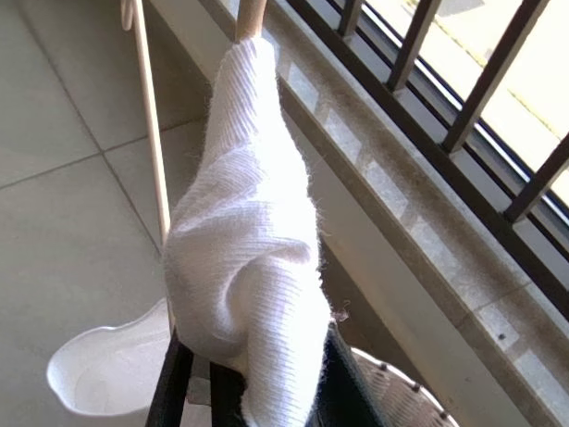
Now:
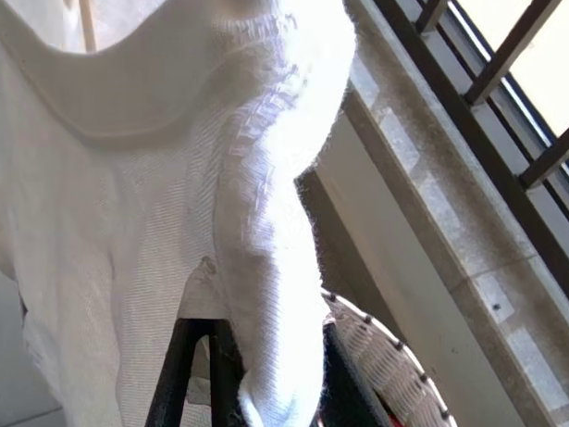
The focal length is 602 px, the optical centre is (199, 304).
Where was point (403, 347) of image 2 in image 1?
[420, 389]
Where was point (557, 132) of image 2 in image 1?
[534, 167]
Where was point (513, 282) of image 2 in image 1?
[513, 310]
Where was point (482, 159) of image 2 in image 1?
[467, 200]
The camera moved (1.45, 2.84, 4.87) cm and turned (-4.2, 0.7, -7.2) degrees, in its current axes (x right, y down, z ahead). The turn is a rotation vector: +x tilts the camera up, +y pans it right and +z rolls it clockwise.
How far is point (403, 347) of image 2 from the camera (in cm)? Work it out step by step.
Match in image 1: (420, 389)
Lens distortion: small
Without the rotation = (420, 389) rotated by (4.2, -0.7, 7.2) degrees = (400, 370)
Parallax in y = 370 − 347 = 23 px
Pixels from centre = 370 − 304 = 66 px
Depth = (focal length × move down − pixels from centre × move ahead) / parallax = (602 × 2.84 − 66 × 4.87) / 23 = (1709.68 − 321.42) / 23 = 1388.26 / 23 = 60.4 cm
